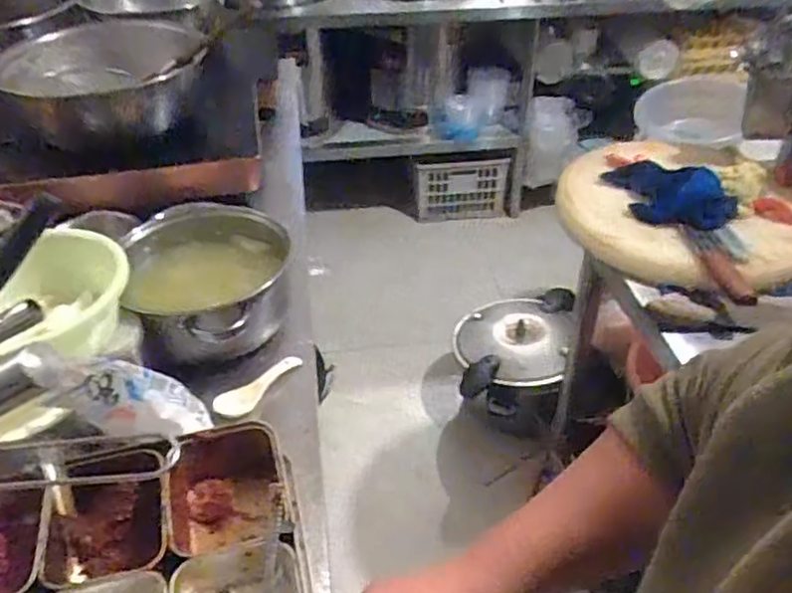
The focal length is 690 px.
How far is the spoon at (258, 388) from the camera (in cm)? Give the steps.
Edge pixels: (213, 412), (303, 361)
Physical size across the line of sight ≈ 12.4 cm
Size in the image = sqrt((303 - 213)^2 + (412 - 361)^2) = 103 px
Distance = focal length * physical size / size in the image = 690 * 12.4 / 103 = 83.1 cm
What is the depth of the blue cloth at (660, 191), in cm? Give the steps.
Edge pixels: (606, 184), (737, 198)
Physical size across the line of sight ≈ 21.5 cm
Size in the image = sqrt((737 - 606)^2 + (198 - 184)^2) = 132 px
Distance = focal length * physical size / size in the image = 690 * 21.5 / 132 = 112.4 cm
